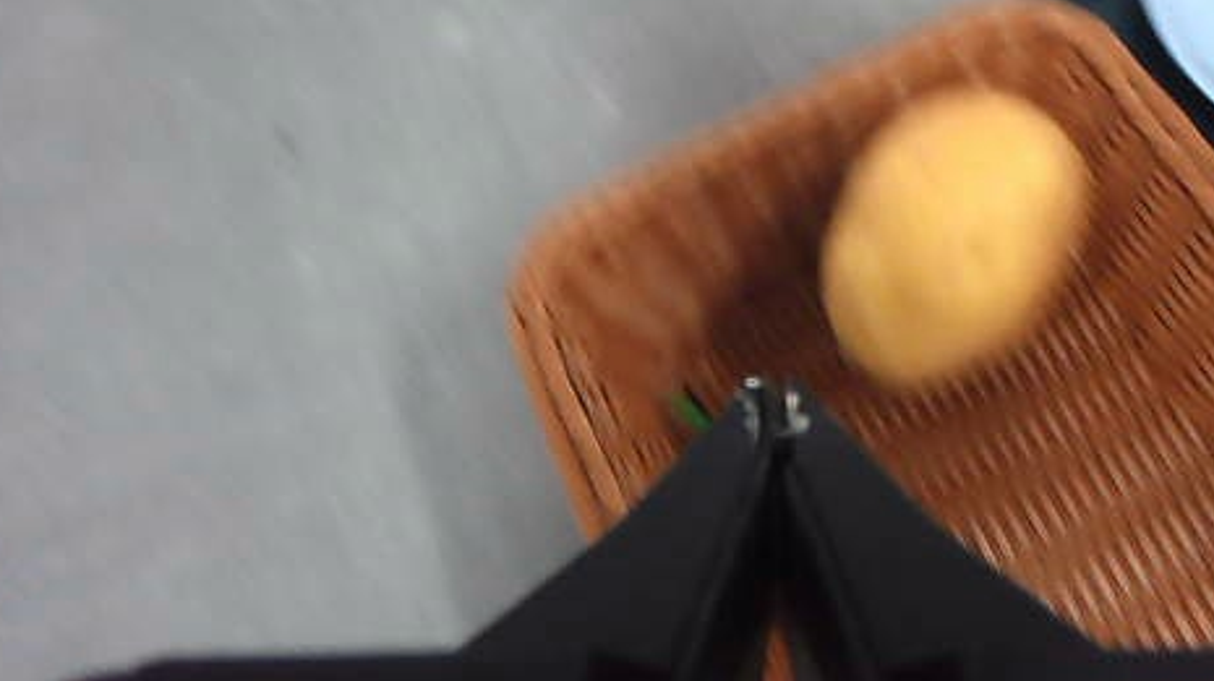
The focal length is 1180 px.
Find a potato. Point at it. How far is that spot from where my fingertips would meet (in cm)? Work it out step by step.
Where the fingertips would meet: at (773, 423), depth ≈ 13.3 cm
Potato: at (954, 233), depth ≈ 32.4 cm
Ahead = object depth - fingertip depth = 32.4 - 13.3 = 19.1 cm
Right of the fingertips ≈ 4.9 cm
Down from the fingertips ≈ -1.3 cm
Distance = √(ahead² + right² + down²) = √(19.1² + 4.9² + (-1.3)²) = 19.8 cm
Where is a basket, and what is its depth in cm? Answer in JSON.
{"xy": [1199, 457], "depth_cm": 33.9}
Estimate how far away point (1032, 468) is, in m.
0.346
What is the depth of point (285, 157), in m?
0.471
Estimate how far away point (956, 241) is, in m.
0.323
